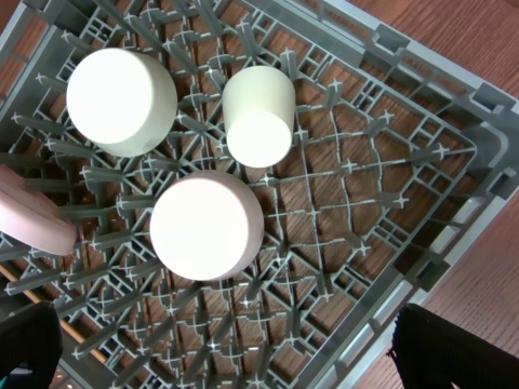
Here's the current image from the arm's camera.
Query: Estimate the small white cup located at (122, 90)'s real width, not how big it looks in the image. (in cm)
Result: 11.4 cm
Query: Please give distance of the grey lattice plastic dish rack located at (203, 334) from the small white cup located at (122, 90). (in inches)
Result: 11.3 in
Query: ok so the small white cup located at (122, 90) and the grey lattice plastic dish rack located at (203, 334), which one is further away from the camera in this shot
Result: the grey lattice plastic dish rack
